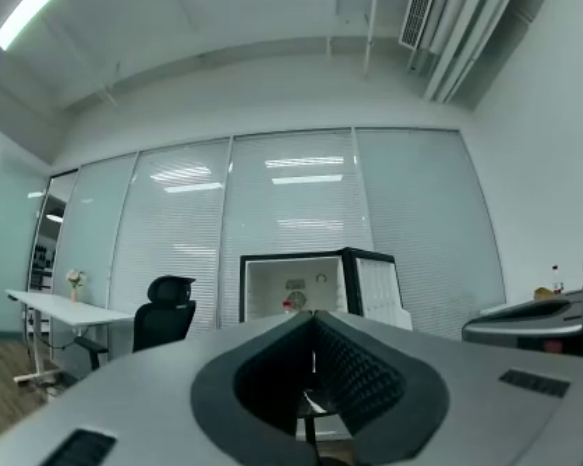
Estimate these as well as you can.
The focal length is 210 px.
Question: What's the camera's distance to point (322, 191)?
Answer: 1.56 metres

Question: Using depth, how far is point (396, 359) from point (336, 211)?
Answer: 1.49 metres

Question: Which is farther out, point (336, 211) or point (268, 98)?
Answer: point (268, 98)

